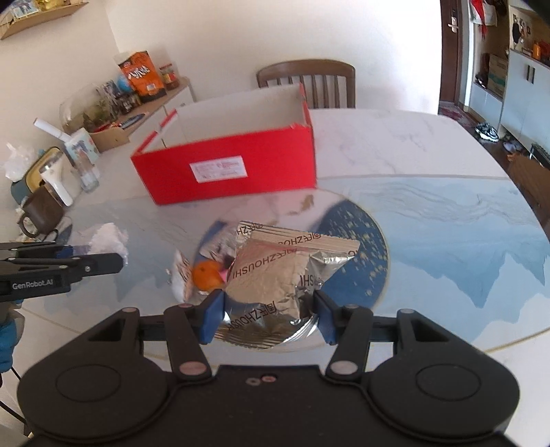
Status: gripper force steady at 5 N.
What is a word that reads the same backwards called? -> It is called a palindrome.
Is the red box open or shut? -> The red box is open at the top.
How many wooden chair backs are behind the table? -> Just one
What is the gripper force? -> The gripper force is 5 N.
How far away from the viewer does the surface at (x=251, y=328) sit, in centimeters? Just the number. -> 12.8
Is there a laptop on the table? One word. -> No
